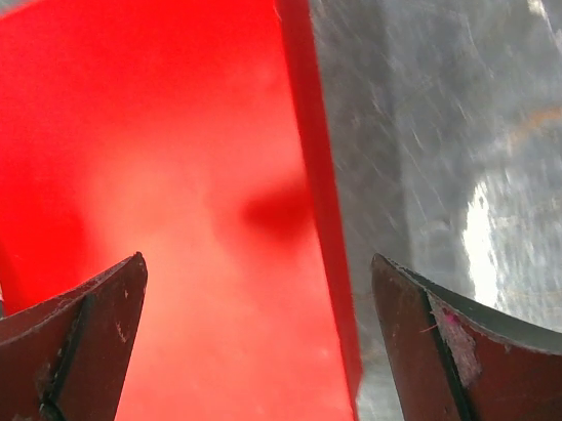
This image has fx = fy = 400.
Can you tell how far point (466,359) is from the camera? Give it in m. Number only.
0.083

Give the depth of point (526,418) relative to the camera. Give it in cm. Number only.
6.5

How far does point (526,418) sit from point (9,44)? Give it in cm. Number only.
24.2

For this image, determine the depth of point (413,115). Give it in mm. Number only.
206

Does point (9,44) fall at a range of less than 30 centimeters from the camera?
Yes.

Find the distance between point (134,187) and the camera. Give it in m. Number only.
0.184

